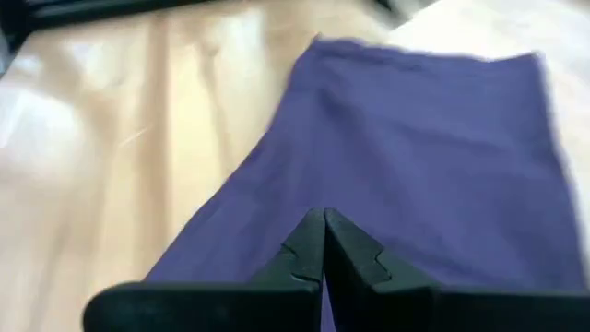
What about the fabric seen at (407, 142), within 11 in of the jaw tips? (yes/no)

Yes.

